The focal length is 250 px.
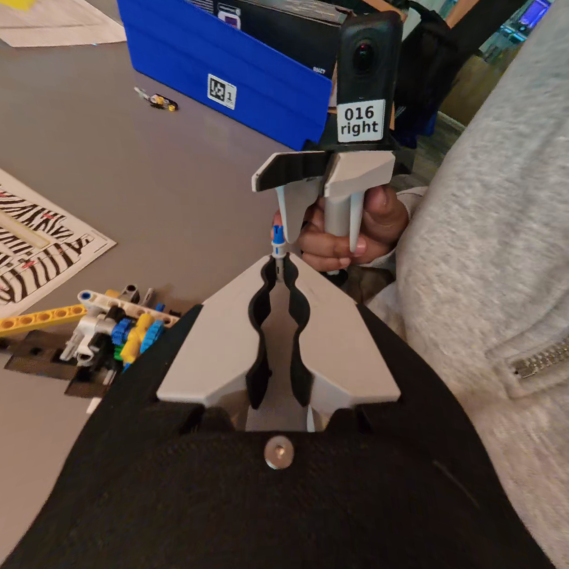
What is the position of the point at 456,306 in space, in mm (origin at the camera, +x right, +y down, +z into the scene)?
(115, 14, 168)

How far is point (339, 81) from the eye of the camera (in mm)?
201

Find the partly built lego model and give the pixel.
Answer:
(114,329)

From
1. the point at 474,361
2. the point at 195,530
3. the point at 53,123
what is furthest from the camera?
the point at 53,123

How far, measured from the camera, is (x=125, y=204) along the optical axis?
0.785ft

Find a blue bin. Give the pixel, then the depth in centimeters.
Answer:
(210, 64), 32.0 centimeters

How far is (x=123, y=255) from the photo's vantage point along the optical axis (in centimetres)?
21.4

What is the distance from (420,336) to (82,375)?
0.758ft

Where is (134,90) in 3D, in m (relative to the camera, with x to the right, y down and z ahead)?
(-0.200, -0.259, 0.331)

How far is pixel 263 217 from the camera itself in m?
0.294

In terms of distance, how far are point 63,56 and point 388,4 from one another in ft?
4.429

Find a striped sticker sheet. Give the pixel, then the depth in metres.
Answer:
[33,241], 0.195 metres

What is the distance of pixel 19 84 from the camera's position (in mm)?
270

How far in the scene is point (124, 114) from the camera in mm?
303

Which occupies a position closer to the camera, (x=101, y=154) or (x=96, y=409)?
(x=96, y=409)

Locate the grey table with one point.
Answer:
(147, 176)

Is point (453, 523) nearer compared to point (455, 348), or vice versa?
point (453, 523)

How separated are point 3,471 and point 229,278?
177mm

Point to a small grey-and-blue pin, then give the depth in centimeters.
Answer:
[278, 245], 12.4 centimeters

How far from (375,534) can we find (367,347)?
0.045 meters

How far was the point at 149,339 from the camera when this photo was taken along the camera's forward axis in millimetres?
132

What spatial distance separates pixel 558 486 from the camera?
11.2cm
